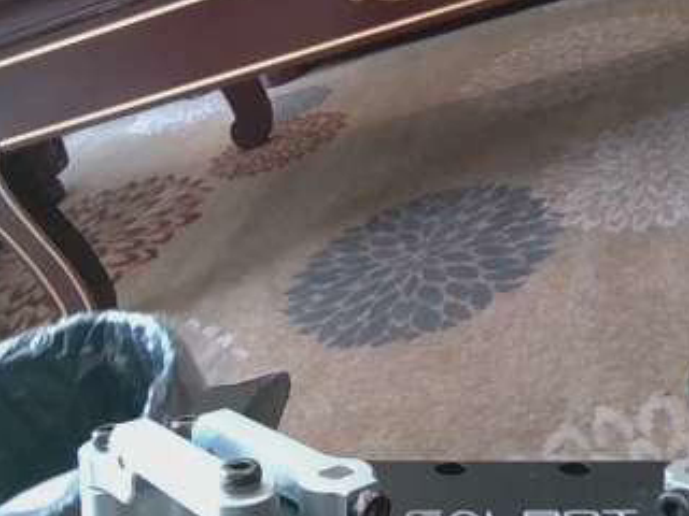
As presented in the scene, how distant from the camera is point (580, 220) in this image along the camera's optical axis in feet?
3.332

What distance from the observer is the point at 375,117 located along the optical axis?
5.498 feet

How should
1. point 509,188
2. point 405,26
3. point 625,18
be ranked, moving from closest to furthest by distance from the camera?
point 405,26
point 509,188
point 625,18

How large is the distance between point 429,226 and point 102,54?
0.470 metres

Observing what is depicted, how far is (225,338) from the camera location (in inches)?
43.60

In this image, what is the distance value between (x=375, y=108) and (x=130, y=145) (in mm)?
739

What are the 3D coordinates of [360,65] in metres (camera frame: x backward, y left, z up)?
(-2.090, -0.043, 0.481)

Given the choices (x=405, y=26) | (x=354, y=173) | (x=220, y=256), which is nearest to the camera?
(x=405, y=26)

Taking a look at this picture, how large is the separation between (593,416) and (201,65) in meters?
0.571

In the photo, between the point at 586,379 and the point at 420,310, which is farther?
the point at 420,310

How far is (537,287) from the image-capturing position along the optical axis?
930mm

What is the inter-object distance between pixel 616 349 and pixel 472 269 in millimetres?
266

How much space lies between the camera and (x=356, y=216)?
128.7 cm

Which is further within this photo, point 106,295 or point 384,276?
point 106,295

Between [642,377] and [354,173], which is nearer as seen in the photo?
[642,377]

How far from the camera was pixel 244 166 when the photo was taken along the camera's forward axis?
5.618 feet

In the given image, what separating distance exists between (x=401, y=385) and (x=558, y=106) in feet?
2.279

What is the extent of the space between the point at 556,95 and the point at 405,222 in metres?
0.415

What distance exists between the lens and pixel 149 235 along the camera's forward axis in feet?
5.083

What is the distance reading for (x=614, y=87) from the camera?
1.346 metres

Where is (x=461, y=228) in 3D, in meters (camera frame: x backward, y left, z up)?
(-1.121, -0.158, 0.039)

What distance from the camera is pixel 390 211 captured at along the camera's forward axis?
1.258 meters

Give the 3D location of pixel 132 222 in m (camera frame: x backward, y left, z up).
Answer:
(-1.645, 0.392, 0.070)
